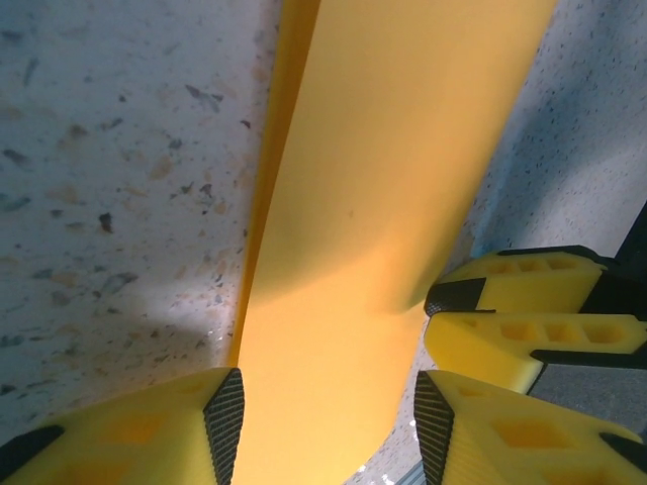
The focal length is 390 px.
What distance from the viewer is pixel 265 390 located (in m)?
0.112

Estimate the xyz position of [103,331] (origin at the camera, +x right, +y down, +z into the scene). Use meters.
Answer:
(-0.041, 0.017, 0.072)

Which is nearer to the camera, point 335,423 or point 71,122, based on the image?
point 71,122

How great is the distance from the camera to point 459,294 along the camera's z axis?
15.8cm

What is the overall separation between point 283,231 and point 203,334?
3.0 centimetres

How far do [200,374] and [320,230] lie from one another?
4.3cm

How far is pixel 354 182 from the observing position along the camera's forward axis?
9.9cm

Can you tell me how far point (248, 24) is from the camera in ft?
0.211

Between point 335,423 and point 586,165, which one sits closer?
point 335,423

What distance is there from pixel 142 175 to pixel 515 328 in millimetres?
121

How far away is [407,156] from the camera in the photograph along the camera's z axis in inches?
4.27

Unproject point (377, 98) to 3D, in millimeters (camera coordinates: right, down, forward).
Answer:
(13, -33, 91)

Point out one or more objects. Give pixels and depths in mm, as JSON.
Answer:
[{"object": "paper", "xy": [385, 181], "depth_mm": 107}]

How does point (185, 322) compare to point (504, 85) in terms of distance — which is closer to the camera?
point (185, 322)

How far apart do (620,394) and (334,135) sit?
0.348 ft

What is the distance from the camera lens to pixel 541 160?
0.584ft

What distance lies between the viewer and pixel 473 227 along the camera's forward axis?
16.1 centimetres

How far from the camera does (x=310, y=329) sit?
11.4cm
